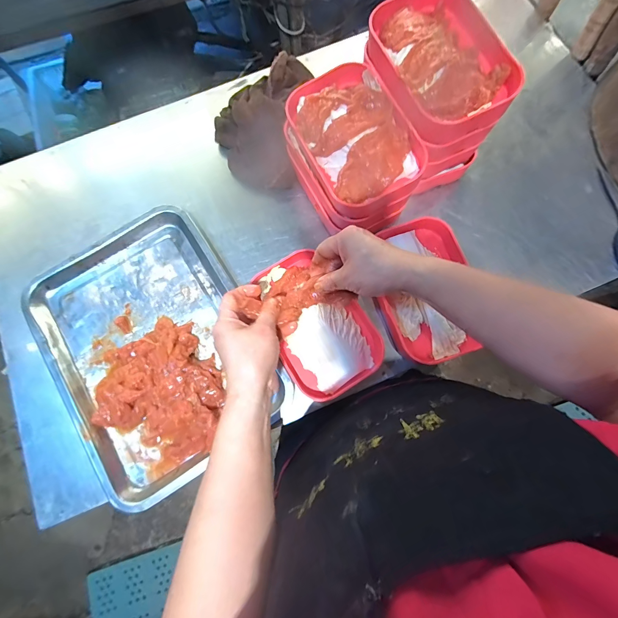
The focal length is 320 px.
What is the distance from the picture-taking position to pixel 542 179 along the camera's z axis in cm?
48.2

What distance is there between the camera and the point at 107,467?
0.402 metres

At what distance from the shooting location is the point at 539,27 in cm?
54.2

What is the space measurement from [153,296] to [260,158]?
10.27 inches

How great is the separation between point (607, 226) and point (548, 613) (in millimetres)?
516

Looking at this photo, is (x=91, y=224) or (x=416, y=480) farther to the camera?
(x=91, y=224)

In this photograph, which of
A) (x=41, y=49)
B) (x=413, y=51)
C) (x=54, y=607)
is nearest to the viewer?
(x=413, y=51)

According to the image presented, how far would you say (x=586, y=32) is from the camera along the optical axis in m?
0.485

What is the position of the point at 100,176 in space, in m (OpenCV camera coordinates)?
(-0.341, -0.217, 0.528)

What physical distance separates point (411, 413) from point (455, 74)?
1.214 feet

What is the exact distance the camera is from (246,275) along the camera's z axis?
1.532 feet

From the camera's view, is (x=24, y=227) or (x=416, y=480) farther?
(x=24, y=227)

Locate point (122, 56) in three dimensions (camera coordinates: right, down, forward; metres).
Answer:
(-0.615, -0.834, 1.064)

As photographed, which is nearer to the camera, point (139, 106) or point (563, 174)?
point (563, 174)

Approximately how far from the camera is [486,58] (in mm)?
383

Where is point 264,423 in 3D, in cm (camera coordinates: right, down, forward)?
(-4.1, 10.6, 29.8)

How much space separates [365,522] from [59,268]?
0.500m

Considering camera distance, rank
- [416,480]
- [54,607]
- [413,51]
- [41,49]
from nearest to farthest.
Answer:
[416,480]
[413,51]
[54,607]
[41,49]

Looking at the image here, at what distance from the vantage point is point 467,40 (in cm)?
39.6

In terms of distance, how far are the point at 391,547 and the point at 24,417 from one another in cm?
49.6

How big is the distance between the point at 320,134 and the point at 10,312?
49.1 centimetres

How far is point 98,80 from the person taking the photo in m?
1.114

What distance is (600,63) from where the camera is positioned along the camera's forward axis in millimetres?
488
